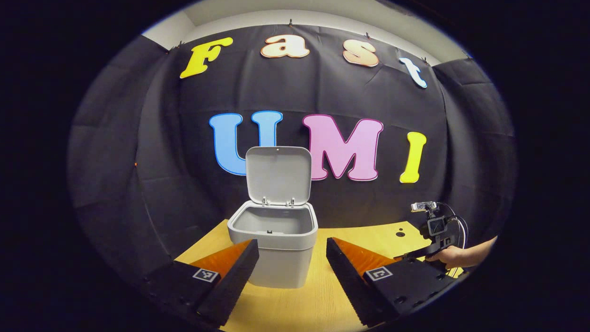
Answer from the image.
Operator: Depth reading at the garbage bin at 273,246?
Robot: Around 26.4 centimeters
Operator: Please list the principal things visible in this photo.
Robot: Grey lidded bin, colourful letters, black curtain, table, gripper jaws, hand with a device
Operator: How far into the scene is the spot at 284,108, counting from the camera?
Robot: Around 58.5 centimeters
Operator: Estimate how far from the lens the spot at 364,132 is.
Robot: Around 58.9 centimeters
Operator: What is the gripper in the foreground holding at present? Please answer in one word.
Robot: Nothing
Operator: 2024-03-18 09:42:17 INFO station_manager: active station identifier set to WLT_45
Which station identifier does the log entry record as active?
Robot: WLT_45
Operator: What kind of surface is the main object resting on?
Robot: A light wooden tabletop
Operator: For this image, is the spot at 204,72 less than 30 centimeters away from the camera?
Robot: No
